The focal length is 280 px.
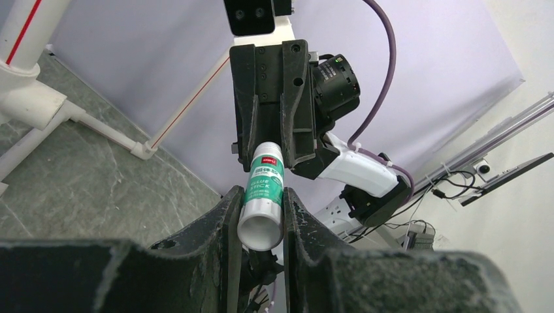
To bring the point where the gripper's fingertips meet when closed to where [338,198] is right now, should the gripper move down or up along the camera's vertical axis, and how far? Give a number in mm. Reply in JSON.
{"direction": "down", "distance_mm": 66}

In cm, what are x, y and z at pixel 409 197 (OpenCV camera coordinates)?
(24.6, 7.3, 51.7)

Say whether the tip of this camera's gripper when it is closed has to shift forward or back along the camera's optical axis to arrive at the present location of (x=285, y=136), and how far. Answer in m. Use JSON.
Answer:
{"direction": "forward", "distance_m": 0.040}

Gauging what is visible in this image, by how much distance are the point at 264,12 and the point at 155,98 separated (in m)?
0.67

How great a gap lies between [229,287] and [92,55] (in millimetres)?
901

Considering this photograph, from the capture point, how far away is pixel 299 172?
0.38m

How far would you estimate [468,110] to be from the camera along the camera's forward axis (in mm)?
819

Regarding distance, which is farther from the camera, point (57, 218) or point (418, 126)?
point (418, 126)

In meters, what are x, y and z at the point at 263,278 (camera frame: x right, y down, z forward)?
(-0.028, 0.261, 0.612)

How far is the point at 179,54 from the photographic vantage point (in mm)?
754

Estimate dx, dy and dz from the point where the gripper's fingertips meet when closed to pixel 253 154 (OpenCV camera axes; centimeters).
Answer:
(-0.9, -2.0, 4.0)

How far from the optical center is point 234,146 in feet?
0.86

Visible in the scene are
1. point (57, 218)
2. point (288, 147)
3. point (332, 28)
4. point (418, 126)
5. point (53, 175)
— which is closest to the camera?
point (288, 147)

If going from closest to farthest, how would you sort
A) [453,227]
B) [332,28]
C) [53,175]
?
[53,175]
[332,28]
[453,227]

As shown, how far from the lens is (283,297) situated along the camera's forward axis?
2.537ft

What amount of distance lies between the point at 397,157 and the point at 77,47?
38.96 inches

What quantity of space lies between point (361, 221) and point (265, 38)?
0.41 meters

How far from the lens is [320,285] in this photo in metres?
0.05

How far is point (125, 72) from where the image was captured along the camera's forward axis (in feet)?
2.59

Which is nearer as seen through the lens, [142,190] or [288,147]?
[288,147]

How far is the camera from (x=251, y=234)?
11.6 centimetres

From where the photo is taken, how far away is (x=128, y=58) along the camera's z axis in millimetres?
771

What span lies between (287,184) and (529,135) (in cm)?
83.7

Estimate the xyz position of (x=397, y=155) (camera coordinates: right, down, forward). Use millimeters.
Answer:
(383, -9, 890)

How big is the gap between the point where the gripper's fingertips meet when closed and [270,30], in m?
0.17

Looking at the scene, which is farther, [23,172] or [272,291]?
[272,291]

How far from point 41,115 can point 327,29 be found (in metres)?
0.66
